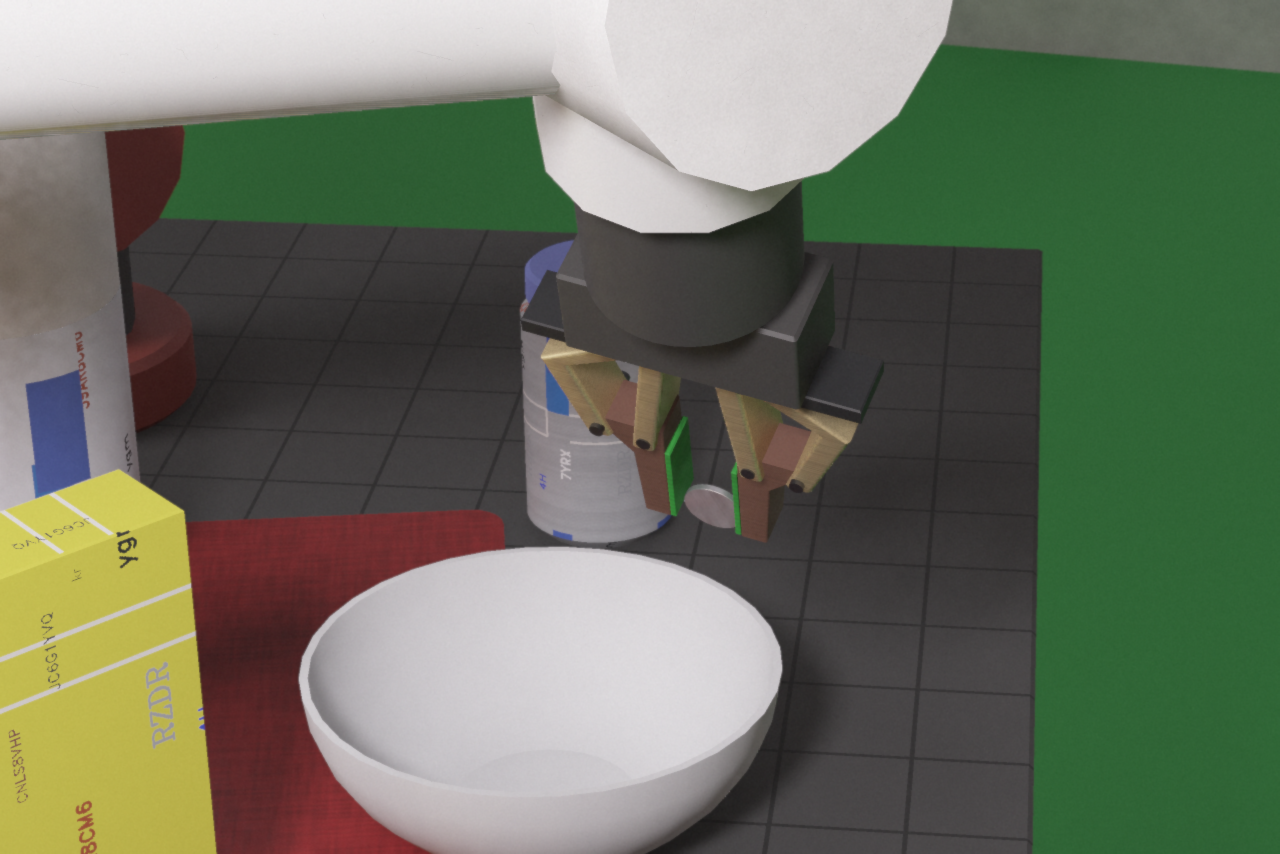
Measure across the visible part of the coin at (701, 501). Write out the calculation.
Physical size: about 1.5 cm
Opposite edges: (685, 496), (733, 512)
Size in the image = sqrt((733 - 685)^2 + (512 - 496)^2) = 51 px
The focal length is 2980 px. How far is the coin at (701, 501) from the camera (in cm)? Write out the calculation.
Depth = focal length * physical size / size in the image = 2980 * 1.5 / 51 = 87.6 cm
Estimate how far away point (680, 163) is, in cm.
67.5
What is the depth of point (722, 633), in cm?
108.7
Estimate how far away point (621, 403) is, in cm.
88.3
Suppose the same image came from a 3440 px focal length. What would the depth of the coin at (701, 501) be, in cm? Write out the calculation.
Depth = focal length * physical size / size in the image = 3440 * 1.5 / 51 = 101.2 cm
